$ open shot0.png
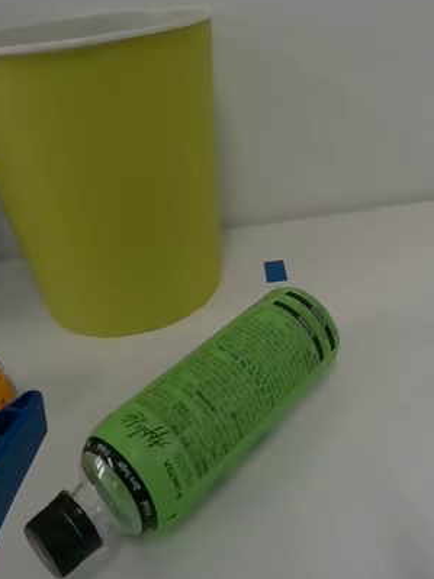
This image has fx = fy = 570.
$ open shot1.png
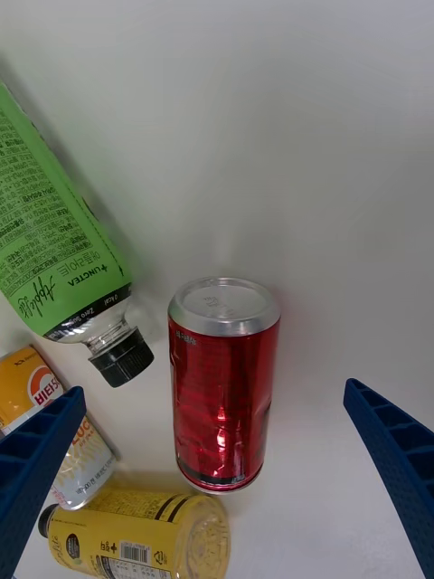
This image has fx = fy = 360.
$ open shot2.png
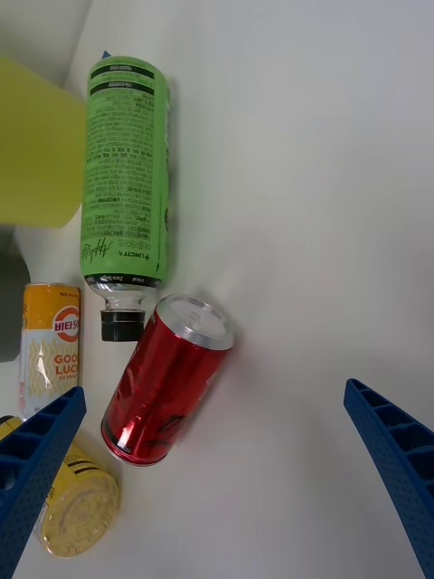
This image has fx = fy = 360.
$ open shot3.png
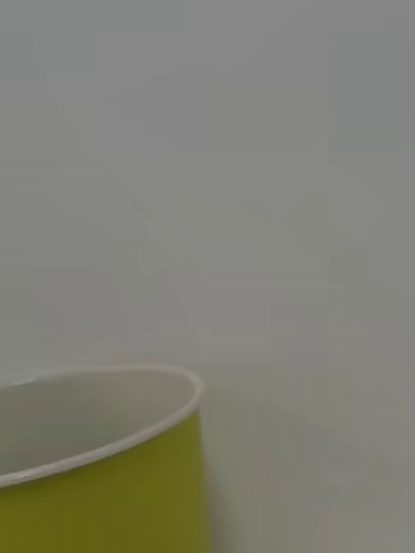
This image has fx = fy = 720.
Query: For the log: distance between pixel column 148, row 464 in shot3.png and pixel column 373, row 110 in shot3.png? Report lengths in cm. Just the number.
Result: 28.0
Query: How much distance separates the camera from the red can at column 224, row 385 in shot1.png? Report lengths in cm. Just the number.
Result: 15.3
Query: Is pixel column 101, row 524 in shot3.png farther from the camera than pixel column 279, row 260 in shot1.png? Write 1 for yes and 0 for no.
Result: 1
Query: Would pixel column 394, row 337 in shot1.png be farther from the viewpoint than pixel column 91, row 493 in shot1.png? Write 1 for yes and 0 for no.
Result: 0
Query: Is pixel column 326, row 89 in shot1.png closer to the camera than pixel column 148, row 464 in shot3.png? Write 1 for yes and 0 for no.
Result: 1
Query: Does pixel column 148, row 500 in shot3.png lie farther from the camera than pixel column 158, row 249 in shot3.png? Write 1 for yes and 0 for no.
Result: 0
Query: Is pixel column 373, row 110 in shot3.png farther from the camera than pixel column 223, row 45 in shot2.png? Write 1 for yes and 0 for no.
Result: 1
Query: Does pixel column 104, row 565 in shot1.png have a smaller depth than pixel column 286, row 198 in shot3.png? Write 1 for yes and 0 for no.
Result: 1
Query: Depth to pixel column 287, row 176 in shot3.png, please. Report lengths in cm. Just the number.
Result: 48.2
